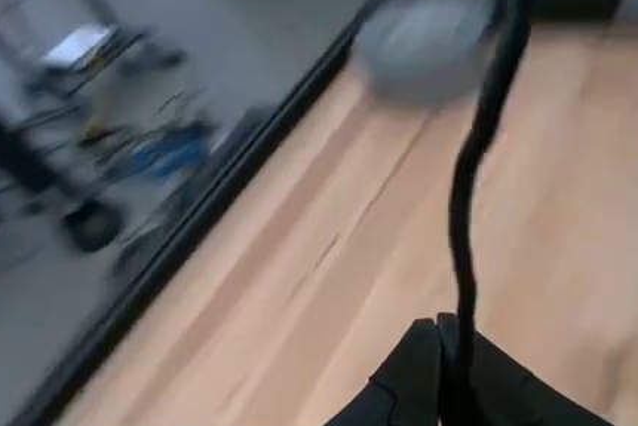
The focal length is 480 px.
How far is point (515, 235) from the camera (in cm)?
35.6
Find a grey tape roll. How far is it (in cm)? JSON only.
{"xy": [420, 54], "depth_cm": 44.4}
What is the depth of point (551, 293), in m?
0.32
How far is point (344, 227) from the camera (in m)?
0.40
